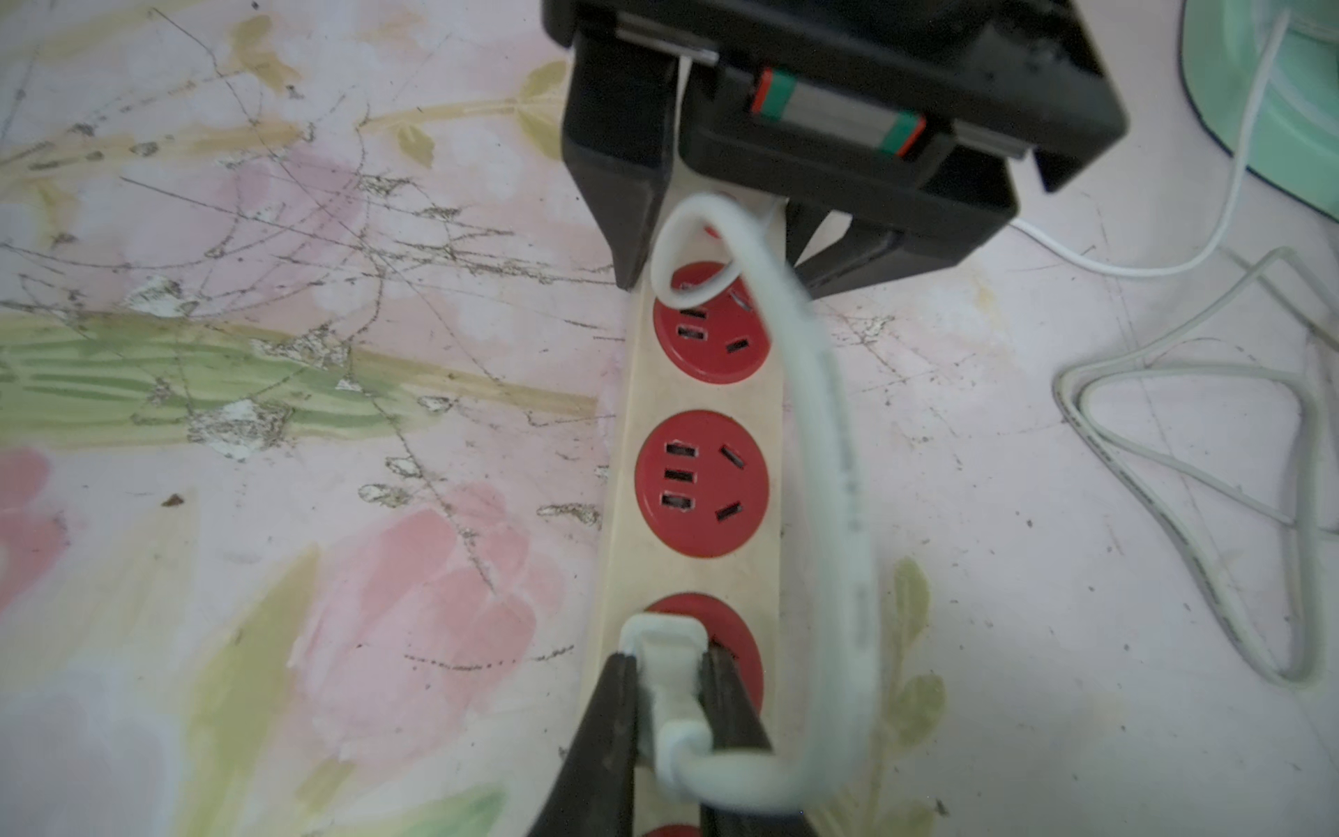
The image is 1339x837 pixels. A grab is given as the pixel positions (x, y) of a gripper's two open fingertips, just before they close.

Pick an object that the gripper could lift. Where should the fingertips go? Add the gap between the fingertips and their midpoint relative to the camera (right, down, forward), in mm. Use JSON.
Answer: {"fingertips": [[728, 790], [786, 372]], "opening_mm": 67, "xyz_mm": [18, 24, 84]}

